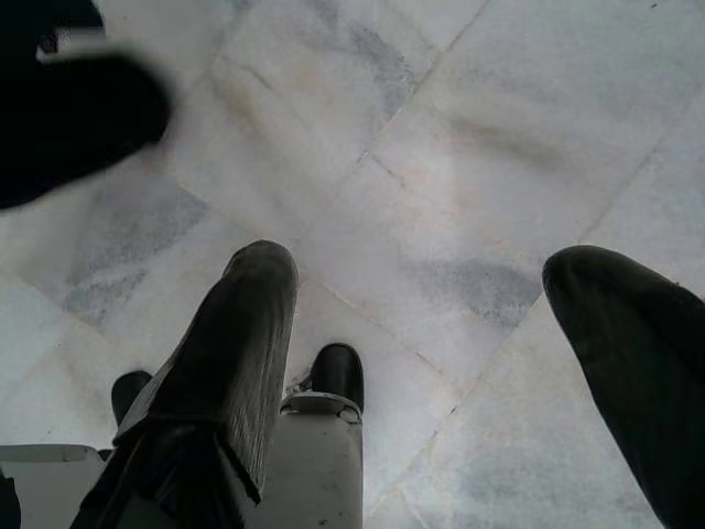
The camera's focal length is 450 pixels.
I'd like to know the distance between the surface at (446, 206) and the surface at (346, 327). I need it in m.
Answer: Around 0.223 m.
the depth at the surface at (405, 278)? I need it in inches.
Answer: The surface at (405, 278) sits about 24.6 in away.
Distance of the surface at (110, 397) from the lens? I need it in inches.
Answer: Around 24.9 in.
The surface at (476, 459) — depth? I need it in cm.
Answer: Estimated at 60.4 cm.
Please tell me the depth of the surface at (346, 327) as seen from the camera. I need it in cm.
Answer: 62.1 cm or so.
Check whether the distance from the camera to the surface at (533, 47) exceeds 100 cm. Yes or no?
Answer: no
